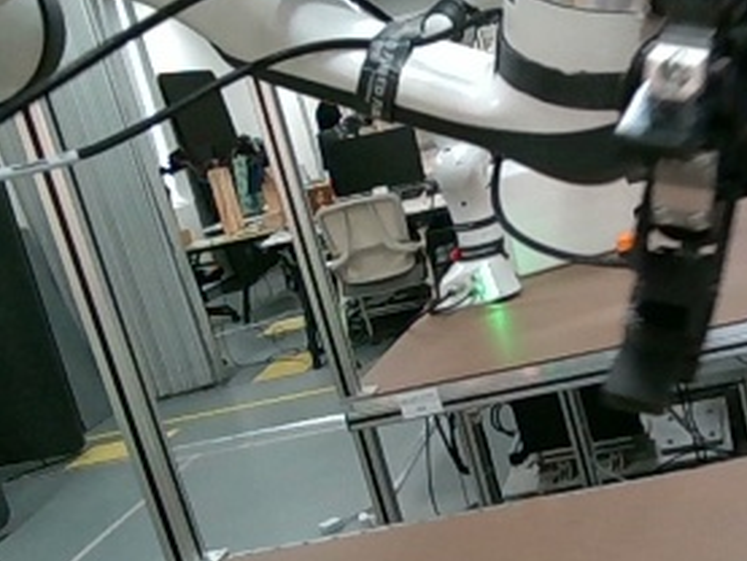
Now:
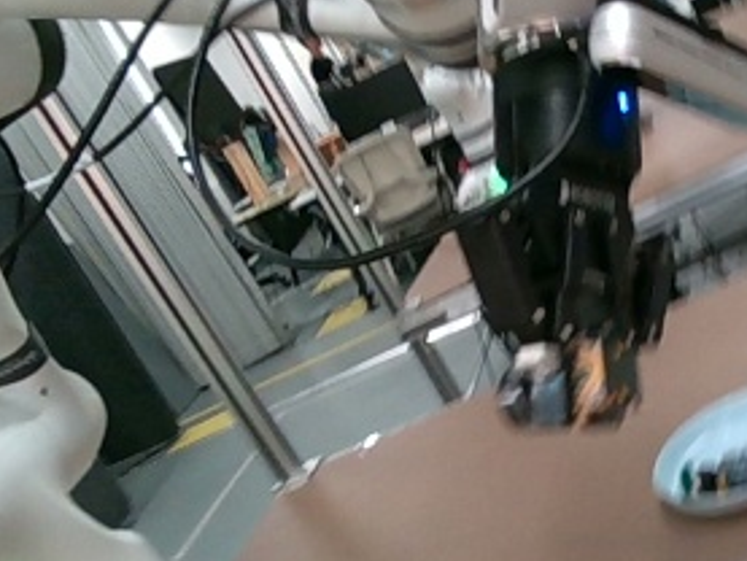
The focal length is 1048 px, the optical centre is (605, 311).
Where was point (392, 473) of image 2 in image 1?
out of view
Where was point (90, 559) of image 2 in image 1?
out of view
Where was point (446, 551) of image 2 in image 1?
out of view
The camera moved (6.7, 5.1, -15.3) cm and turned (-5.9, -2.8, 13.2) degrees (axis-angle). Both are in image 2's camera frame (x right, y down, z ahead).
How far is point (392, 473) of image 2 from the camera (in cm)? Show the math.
In image 1: out of view, so can't triangulate
Estimated depth ≈ 139.1 cm
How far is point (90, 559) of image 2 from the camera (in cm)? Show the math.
In image 1: out of view, so can't triangulate
Estimated depth ≈ 82.5 cm
